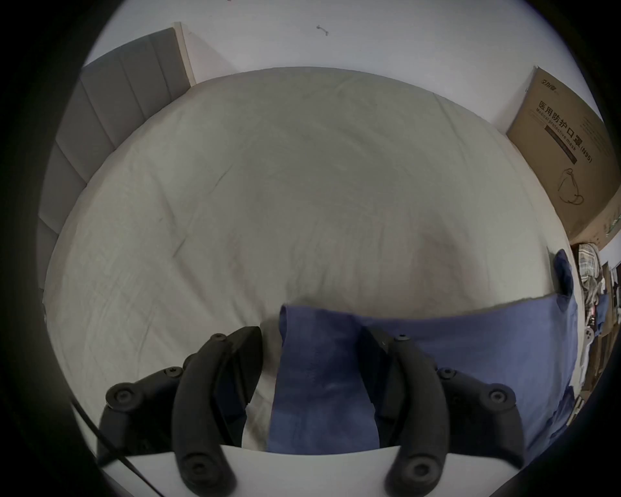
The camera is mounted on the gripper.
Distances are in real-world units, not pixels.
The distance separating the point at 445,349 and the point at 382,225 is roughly 12.1 cm.
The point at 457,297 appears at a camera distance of 11.4 cm.
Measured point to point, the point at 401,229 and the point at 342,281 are 6.8 cm apart.
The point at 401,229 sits 13.9 cm from the camera.
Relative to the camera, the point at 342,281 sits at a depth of 12.1 cm.
